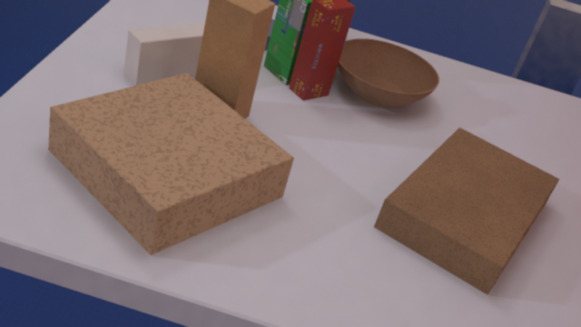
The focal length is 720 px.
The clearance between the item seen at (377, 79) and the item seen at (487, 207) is 0.060 m.
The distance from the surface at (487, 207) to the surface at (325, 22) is 0.247 m.
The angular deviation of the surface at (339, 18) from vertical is 0 deg.
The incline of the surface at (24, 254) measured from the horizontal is 90 deg.
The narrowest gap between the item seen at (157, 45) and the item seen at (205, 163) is 0.054 m.
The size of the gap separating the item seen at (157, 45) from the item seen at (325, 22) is 0.074 m.
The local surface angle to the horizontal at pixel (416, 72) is 53 deg.
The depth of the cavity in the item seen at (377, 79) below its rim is 0.034 m.
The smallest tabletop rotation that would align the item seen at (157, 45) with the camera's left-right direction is 36 deg.
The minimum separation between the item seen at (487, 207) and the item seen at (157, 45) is 0.247 m.
